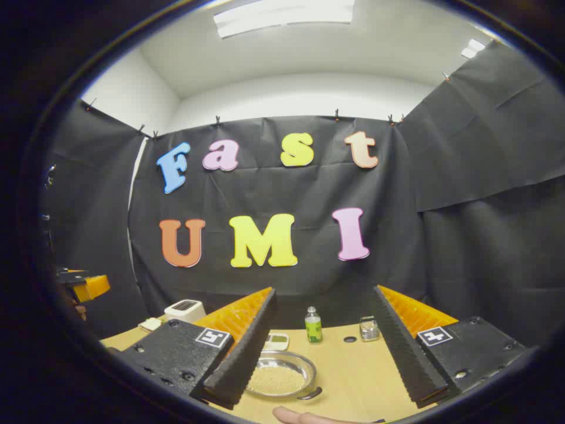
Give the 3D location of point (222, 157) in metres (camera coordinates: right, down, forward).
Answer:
(-0.374, -0.368, 1.069)

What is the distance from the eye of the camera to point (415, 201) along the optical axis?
893 mm

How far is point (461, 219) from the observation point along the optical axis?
545mm

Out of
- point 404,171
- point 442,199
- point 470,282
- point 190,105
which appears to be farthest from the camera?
point 190,105

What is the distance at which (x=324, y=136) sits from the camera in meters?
1.063

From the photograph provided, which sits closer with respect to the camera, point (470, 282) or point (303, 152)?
point (470, 282)

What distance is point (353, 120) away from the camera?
1085 millimetres

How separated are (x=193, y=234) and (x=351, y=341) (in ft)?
3.178

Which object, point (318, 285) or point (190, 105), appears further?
point (190, 105)

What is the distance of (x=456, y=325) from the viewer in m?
0.044

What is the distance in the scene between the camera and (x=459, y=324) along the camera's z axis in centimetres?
4.3

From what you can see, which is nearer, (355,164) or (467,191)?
(467,191)

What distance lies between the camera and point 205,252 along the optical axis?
95.2 cm

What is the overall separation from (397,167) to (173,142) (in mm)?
1423

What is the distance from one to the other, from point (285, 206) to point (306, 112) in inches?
34.71

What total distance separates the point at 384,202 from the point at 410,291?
0.619 m

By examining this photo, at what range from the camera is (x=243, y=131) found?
1113 mm

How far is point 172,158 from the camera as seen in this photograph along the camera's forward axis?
99.9 cm

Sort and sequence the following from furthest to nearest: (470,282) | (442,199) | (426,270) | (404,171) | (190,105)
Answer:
(190,105) > (404,171) > (426,270) > (442,199) > (470,282)

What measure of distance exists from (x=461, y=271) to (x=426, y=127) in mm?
897

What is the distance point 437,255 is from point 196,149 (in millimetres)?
1525

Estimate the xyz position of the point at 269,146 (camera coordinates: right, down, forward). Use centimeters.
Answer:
(-9.3, -44.0, 108.0)

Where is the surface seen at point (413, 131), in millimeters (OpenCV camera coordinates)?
(772, -585, 861)
